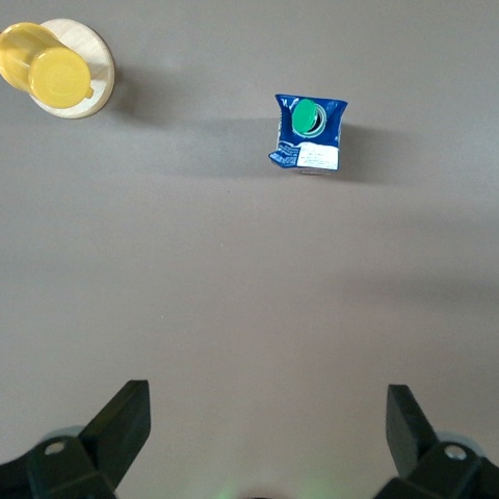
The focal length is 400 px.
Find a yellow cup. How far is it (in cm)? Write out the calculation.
Position in the image: (35, 62)
Edges: (24, 90), (63, 44)
Span in pixels = √((63 − 24)² + (90 − 44)²) = 60 px
True span ≈ 6.7 cm
Distance from the camera = focal length × true span ÷ span in pixels = 400 × 6.7 ÷ 60 = 44.7 cm
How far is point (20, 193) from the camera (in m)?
0.611
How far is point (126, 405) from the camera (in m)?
0.129
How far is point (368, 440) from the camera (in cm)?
66.8
